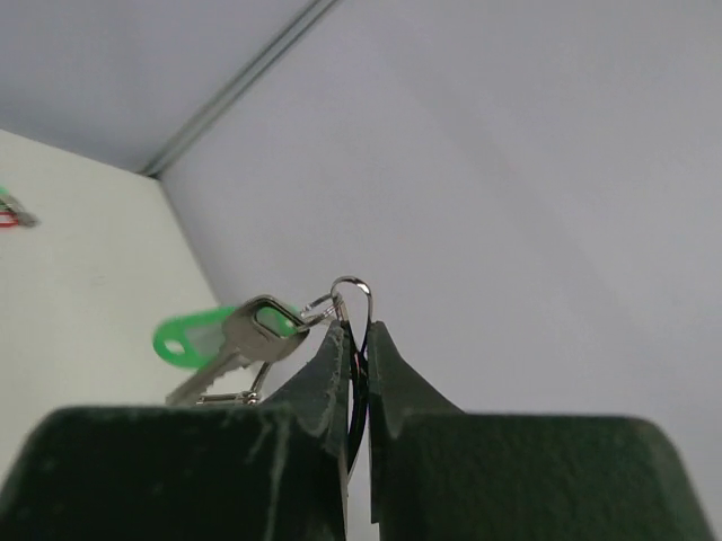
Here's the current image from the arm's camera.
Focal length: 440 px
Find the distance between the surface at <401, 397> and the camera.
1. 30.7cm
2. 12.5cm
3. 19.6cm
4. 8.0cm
4
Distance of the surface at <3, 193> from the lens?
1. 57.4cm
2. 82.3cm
1
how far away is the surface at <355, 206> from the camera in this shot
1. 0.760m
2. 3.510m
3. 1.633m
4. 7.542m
1
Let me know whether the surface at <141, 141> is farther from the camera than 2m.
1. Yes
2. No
2
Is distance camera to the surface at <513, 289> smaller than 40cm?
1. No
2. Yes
1
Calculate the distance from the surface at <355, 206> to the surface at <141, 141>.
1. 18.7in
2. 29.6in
1
